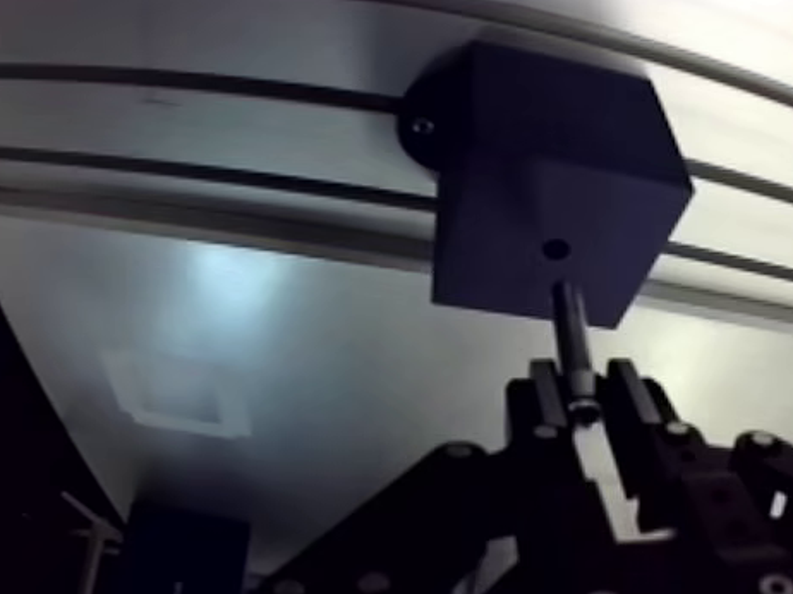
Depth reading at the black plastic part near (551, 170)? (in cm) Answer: 19.8 centimeters
